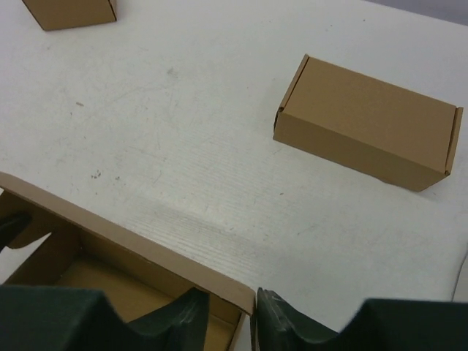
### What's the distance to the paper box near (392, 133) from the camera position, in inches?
11.4 inches.

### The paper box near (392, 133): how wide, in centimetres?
10.1 centimetres.

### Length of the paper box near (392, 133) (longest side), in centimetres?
17.6 centimetres.

